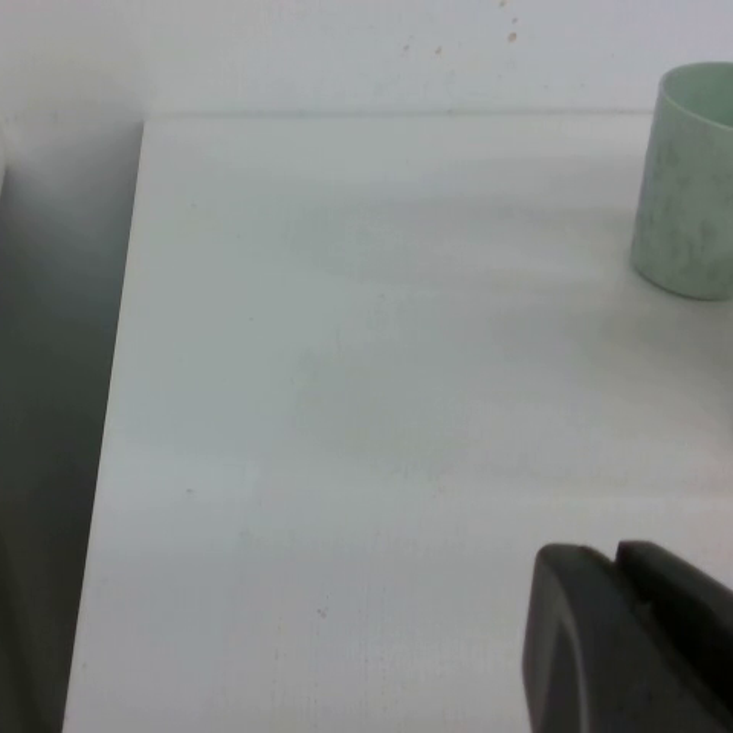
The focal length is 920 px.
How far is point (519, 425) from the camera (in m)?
0.367
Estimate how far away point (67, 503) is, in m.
0.832
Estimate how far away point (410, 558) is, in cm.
31.6
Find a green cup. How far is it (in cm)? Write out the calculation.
Location: (683, 248)
Edge pixels: (683, 66), (683, 293)
Span in pixels = 293 - 66 = 227 px
Real span ≈ 10.3 cm
Depth = focal length × real span / span in pixels = 920 × 10.3 / 227 = 41.7 cm
